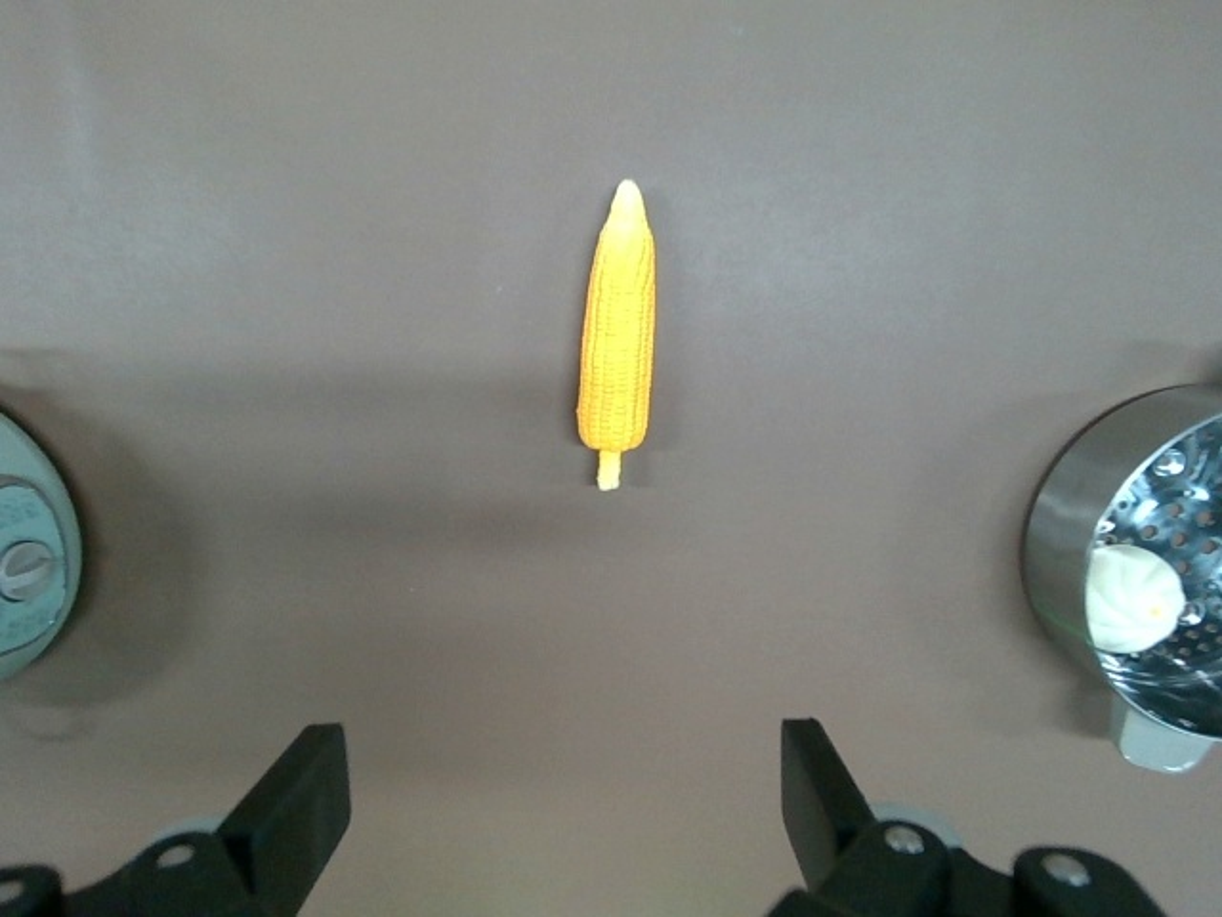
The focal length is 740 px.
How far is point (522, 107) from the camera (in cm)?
49.8
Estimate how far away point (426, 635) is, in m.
0.582
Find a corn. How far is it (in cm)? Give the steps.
Location: (621, 335)
Edges: (609, 490), (626, 181)
Size in pixels = √((626 − 609)² + (490 − 181)²) = 309 px
Physical size ≈ 21.2 cm
Distance from the camera = focal length × physical size ÷ size in pixels = 740 × 21.2 ÷ 309 = 50.8 cm
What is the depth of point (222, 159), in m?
0.512
